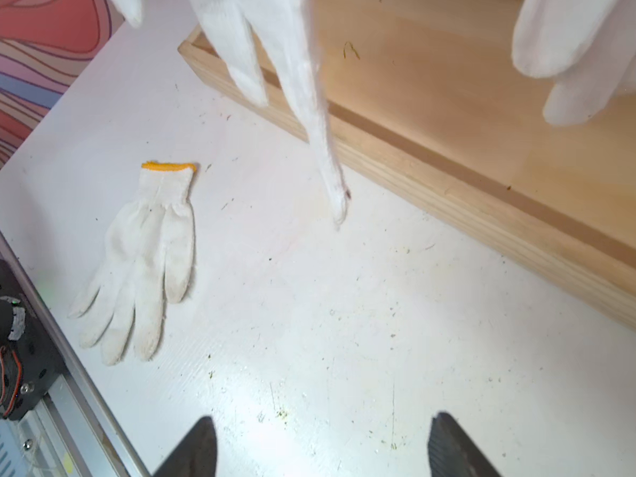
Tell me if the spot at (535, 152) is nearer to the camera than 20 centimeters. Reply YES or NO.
NO
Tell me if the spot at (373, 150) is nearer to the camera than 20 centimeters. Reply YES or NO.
NO
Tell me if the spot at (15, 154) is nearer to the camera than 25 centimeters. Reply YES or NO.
NO
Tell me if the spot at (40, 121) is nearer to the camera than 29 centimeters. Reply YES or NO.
NO
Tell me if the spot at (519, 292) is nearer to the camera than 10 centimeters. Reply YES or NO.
NO
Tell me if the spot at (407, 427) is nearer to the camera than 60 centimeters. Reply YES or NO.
YES
